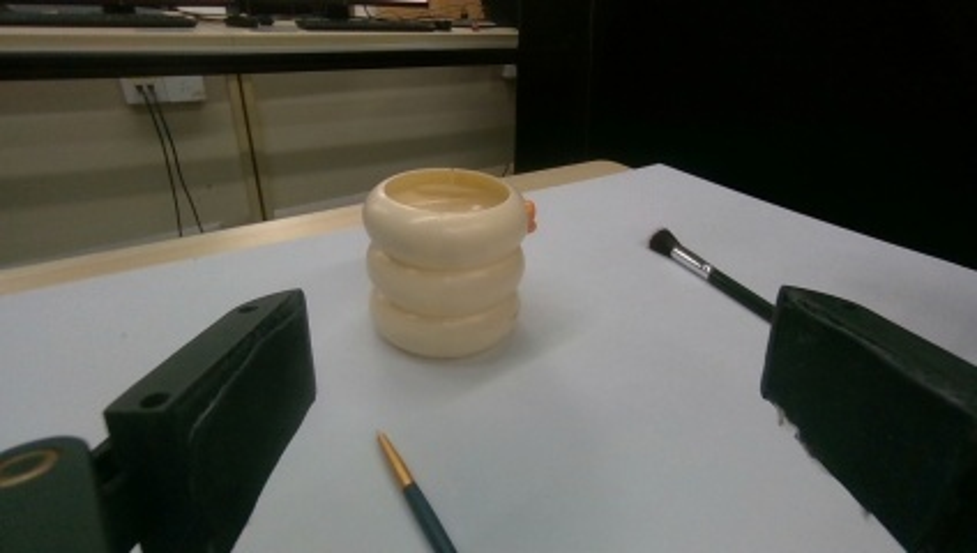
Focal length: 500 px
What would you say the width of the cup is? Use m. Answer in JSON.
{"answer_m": 0.096}

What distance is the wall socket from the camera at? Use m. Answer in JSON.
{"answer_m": 1.221}

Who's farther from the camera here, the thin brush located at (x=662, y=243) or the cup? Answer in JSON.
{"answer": "thin brush"}

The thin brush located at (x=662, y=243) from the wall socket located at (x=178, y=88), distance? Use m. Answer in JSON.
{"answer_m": 1.270}

